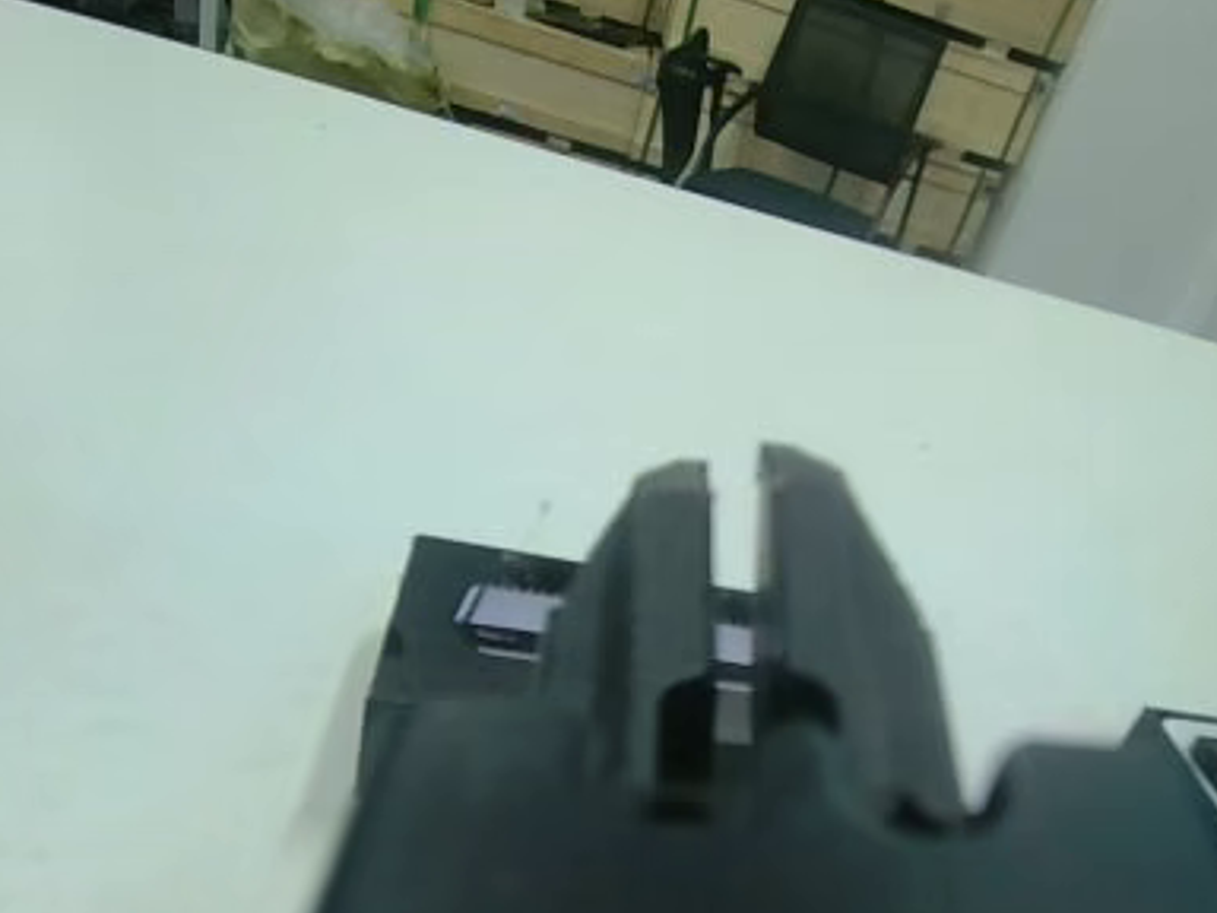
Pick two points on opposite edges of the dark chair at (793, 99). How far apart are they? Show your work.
Physical size ≈ 69.9 cm
Endpoints: (664, 62), (917, 135)
Apparent size = √((917 − 664)² + (135 − 62)²) = 263 px
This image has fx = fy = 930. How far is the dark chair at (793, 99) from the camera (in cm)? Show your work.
Depth = focal length × physical size / apparent size = 930 × 69.9 / 263 = 247.2 cm
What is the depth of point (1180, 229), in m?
2.759
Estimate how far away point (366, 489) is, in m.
0.269
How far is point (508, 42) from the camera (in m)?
2.708
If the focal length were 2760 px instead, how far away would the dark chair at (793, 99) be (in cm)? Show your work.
Depth = focal length × physical size / apparent size = 2760 × 69.9 / 263 = 733.6 cm
